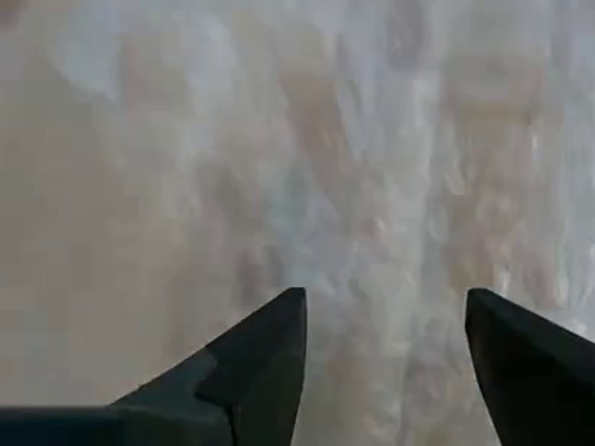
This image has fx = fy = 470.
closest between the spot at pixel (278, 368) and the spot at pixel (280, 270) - The spot at pixel (278, 368).
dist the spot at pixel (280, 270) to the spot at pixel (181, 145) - 57 mm.
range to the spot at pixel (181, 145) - 169 mm.
